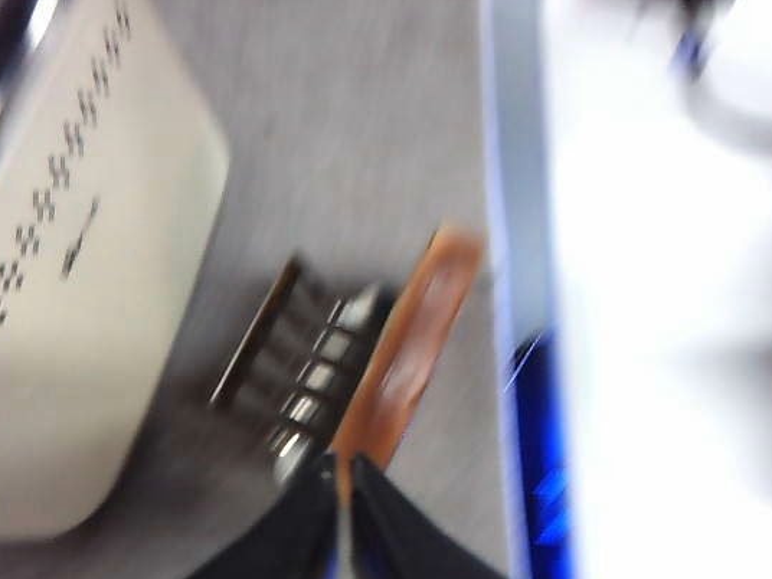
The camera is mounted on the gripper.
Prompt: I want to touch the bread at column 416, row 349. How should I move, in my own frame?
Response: Right by 20 millimetres, up by 4 millimetres, forward by 69 millimetres

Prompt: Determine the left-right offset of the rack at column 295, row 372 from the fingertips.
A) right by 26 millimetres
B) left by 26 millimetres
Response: B

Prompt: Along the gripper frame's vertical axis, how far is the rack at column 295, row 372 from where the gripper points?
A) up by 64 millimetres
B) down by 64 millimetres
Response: B

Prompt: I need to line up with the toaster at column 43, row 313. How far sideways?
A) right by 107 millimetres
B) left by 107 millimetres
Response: B

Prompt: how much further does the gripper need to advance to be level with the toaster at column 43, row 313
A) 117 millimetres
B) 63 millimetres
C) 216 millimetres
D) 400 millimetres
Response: A

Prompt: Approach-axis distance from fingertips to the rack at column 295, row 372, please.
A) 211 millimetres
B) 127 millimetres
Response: A

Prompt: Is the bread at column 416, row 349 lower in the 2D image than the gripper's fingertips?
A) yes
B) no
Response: B

